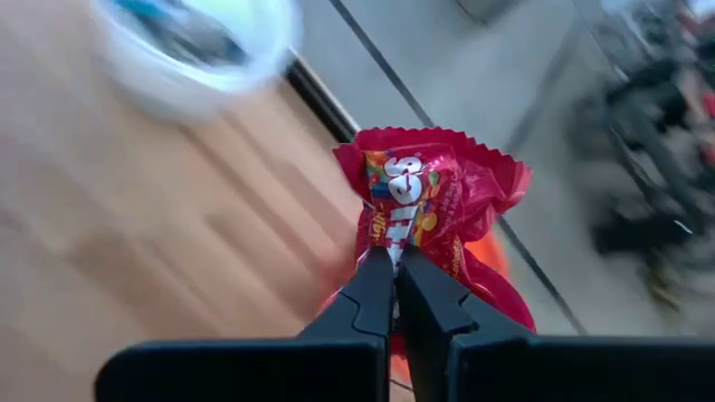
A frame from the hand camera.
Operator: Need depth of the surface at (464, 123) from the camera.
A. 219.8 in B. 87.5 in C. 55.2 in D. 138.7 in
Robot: B.
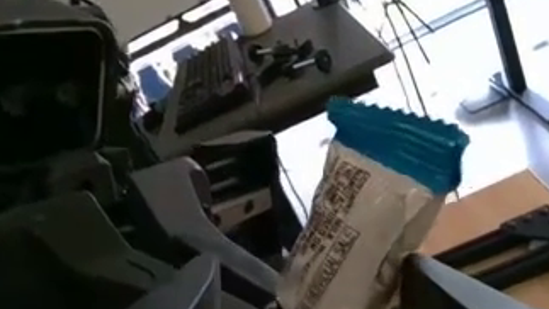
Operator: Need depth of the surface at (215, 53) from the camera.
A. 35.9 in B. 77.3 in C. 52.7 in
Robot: C.
